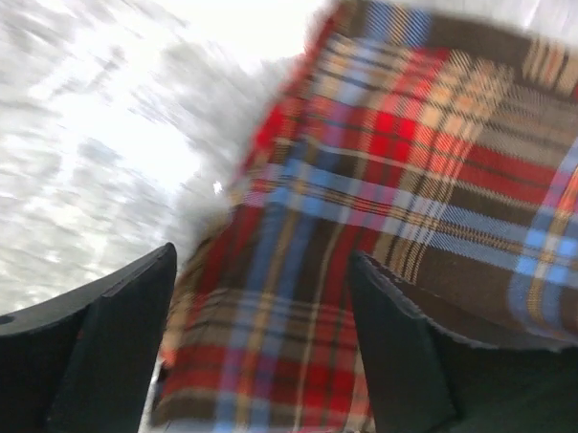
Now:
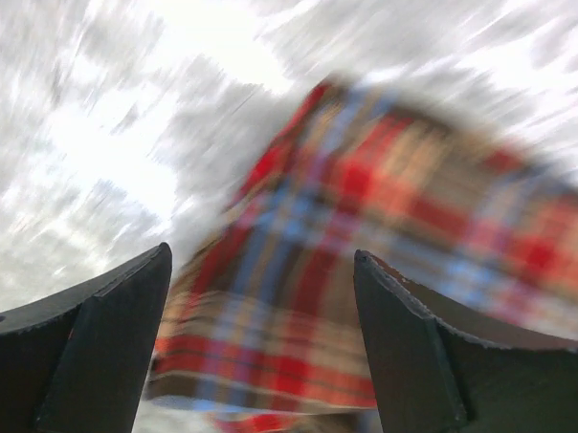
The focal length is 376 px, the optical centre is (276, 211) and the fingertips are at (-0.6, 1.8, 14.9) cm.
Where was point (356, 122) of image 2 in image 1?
[382, 59]
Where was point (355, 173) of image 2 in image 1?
[386, 126]
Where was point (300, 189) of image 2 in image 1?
[318, 153]
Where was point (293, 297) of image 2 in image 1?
[317, 290]
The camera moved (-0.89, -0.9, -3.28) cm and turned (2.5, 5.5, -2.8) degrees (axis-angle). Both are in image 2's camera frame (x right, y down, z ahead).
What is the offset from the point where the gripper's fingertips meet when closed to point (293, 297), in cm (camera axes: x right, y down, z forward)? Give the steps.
In image 1: (317, 290)
Lens distortion: small
With the camera's turn undone = (317, 290) rotated by (-2.5, -5.5, 2.8) degrees = (277, 308)
Disparity in x = 277 - 293 = -16 px
Pixels from centre = 277 - 276 = 1 px
Depth = (focal length · move right - pixels from centre · move ahead) / disparity = (376 · (-0.89) - 1 · (-3.28)) / (-16) = (-334.64 - (-3.28)) / (-16) = -331.36 / (-16) = 20.7 cm
Right of the camera = (x - centre x) · depth / focal length = (293 - 276) · 20.7 / 376 = 0.9 cm
Down from the camera = (y - centre y) · depth / focal length = (297 - 211) · 20.7 / 376 = 4.7 cm
Offset = (right, down, depth) - fingertips = (0.9, 4.7, 20.7) - (-0.6, 1.8, 14.9) = (1.5, 2.9, 5.8) cm
Is that point where the fingertips would close? no
